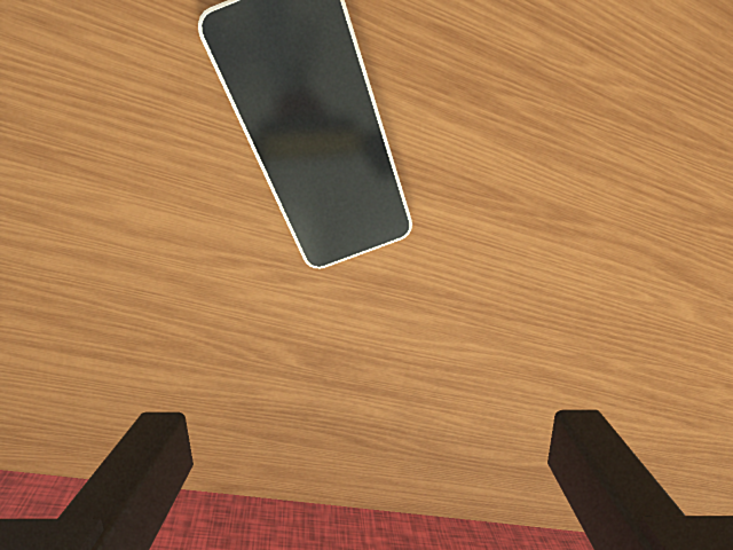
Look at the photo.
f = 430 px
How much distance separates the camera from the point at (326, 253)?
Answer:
Maybe 27.3 centimeters.
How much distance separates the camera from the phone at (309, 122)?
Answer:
Maybe 23.5 centimeters.
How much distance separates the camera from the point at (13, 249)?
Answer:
Maybe 25.5 centimeters.
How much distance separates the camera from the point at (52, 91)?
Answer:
Maybe 22.0 centimeters.
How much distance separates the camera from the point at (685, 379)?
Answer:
Maybe 38.4 centimeters.
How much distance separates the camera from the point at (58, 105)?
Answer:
Maybe 22.3 centimeters.
